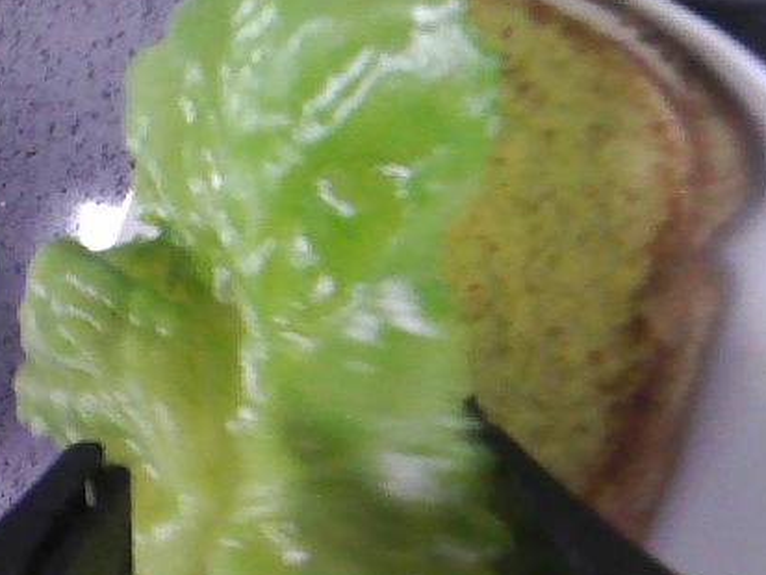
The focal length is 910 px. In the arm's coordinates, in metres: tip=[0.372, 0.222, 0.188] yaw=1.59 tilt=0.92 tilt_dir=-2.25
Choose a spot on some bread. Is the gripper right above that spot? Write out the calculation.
Bread: at (616, 177)
Where the gripper would land: (290, 503)
Gap right in the picture ~ 0.028 m
Gap up in the picture ~ 0.043 m
Picture right, in the arm's axes = (cos(yaw), sin(yaw)) = (cos(1.59), sin(1.59)) = (-0.019, 1.000)
Picture up, in the arm's axes = (-sin(yaw), cos(yaw)) = (-1.000, -0.019)
Move = gap right * picture right + gap up * picture up = 0.028 * (-0.019, 1.000) + 0.043 * (-1.000, -0.019) = (-0.044, 0.027) m
Goal = tip + move = (0.372, 0.222) + (-0.044, 0.027) = (0.328, 0.249) m
Length of the move = sqrt((-0.044)**2 + 0.027**2) = 0.052 m
Lined up (within 0.02 m)? 0.052 >= 0.02, so no
